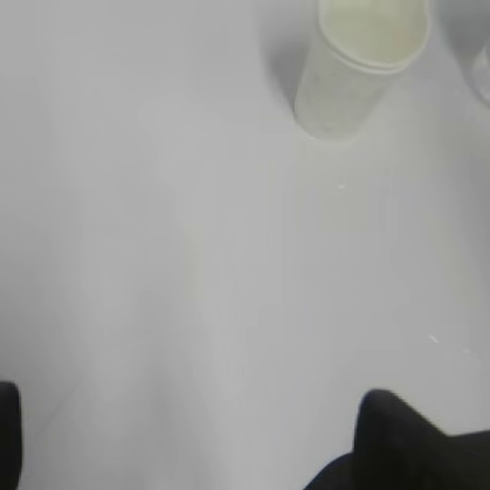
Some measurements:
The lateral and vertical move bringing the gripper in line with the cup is 4.2 inches to the right and 3.0 inches up.
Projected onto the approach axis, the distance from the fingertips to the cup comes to 11.2 inches.
